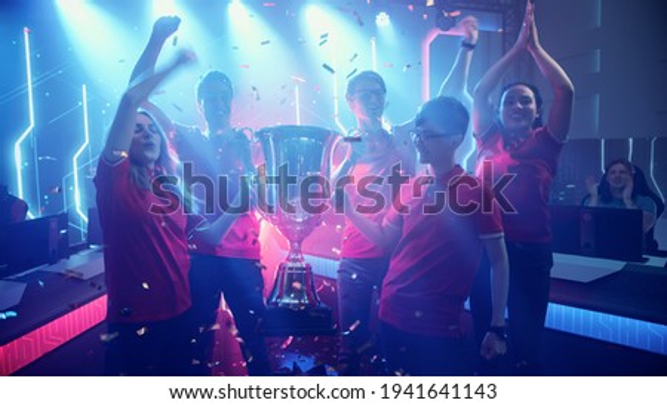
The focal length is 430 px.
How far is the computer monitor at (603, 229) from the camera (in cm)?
152.3
